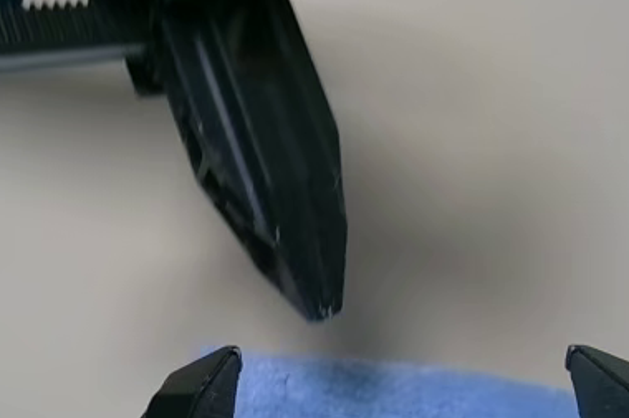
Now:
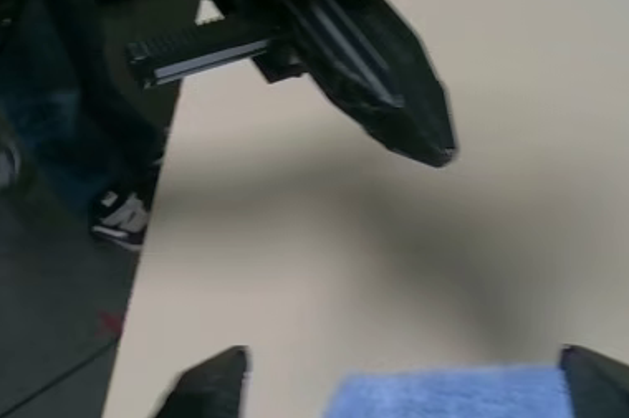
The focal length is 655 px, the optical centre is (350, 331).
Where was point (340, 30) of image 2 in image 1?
moved
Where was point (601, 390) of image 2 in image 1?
on the gripper
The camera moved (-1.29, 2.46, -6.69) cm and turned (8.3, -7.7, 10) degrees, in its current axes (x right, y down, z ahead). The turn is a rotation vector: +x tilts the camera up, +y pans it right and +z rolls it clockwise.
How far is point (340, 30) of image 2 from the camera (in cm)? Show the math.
In image 1: it moved, so can't triangulate
Depth ≈ 20.1 cm
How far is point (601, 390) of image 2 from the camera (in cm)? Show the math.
In image 1: it moves with the camera, so can't triangulate
Depth ≈ 11.5 cm
